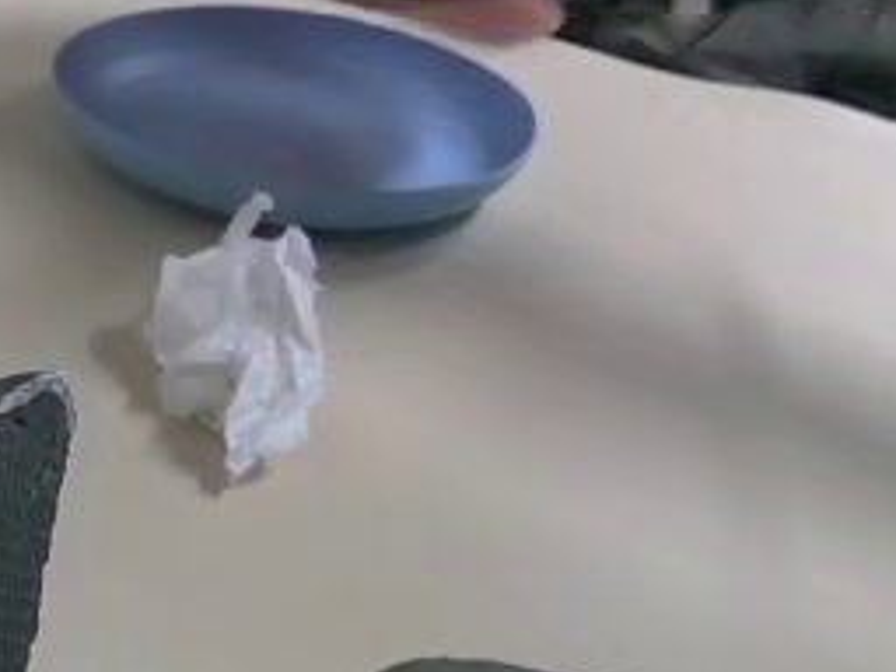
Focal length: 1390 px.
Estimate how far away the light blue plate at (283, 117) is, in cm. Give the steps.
Physical span ≈ 17.9 cm
Edges: (57, 88), (529, 150)
Span in pixels = sqrt((529 - 57)^2 + (150 - 88)^2) = 476 px
Depth = focal length * physical span / span in pixels = 1390 * 17.9 / 476 = 52.3 cm
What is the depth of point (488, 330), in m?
0.441
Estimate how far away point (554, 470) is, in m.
0.380
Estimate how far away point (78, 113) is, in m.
0.471
